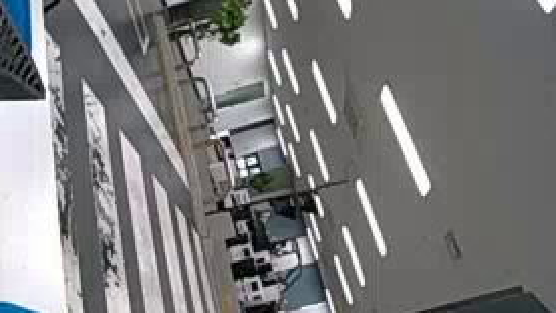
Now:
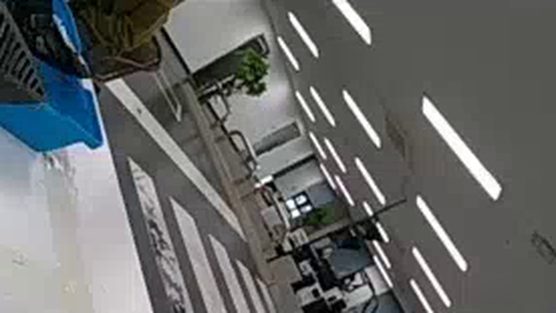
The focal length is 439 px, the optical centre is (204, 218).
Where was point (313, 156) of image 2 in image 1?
[272, 120]
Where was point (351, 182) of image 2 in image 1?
[302, 153]
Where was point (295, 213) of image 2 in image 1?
[243, 172]
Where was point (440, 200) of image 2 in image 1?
[376, 187]
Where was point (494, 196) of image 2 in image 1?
[423, 193]
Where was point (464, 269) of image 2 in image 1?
[383, 255]
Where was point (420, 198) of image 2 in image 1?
[359, 182]
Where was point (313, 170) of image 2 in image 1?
[269, 134]
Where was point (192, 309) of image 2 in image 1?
[121, 246]
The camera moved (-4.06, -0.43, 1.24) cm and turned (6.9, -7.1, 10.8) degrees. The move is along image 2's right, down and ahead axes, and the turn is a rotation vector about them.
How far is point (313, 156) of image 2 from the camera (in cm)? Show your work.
Match in image 1: (272, 120)
Lens distortion: small
With the camera's turn undone = (272, 120) rotated by (-6.9, 7.1, -10.8) degrees = (312, 156)
Parallax in x = 312 - 313 = -1 px, too small to triangulate
Depth ≈ 784.8 cm
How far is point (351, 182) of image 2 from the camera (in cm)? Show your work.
Match in image 1: (302, 153)
Lens distortion: small
With the camera's turn undone = (302, 153) rotated by (-6.9, 7.1, -10.8) degrees = (350, 182)
Parallax in x = 350 - 351 = -1 px, too small to triangulate
Depth ≈ 773.3 cm
